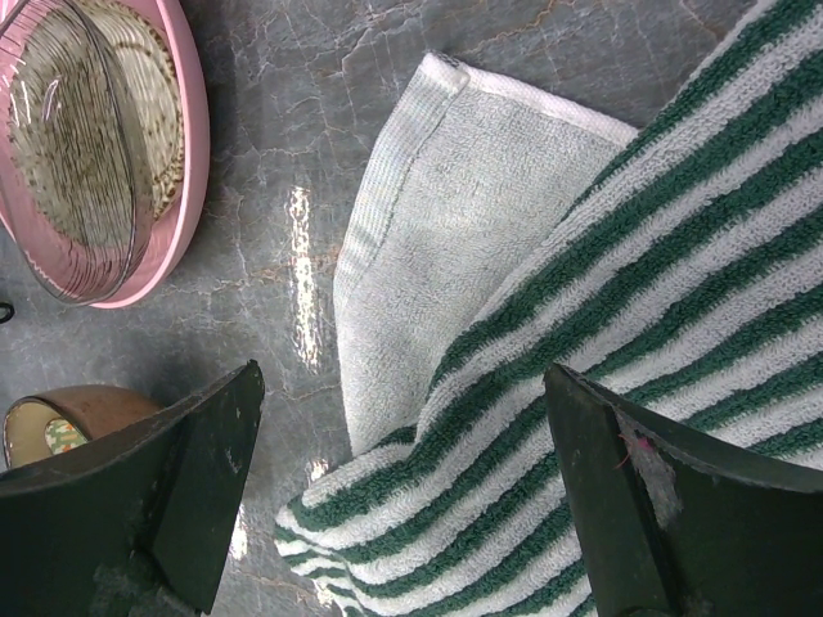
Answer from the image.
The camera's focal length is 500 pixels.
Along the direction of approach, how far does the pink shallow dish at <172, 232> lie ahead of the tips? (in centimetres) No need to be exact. 11
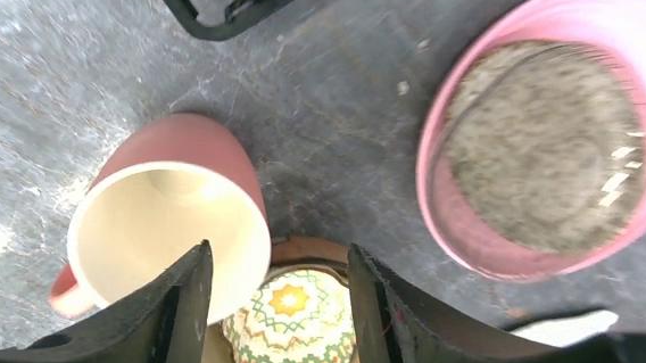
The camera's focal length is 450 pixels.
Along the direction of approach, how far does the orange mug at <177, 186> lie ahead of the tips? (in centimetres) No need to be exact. 10
